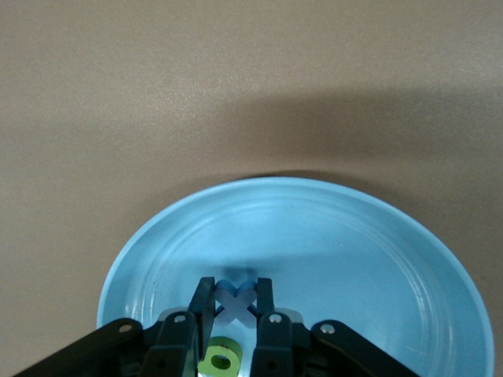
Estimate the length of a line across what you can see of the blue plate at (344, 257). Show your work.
True span ≈ 16.2 cm
Edge pixels: (129, 241), (479, 295)
Span in pixels = √((479 − 129)² + (295 − 241)²) = 354 px
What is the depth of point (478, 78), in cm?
13.7
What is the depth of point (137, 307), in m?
0.175
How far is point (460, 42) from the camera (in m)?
0.134
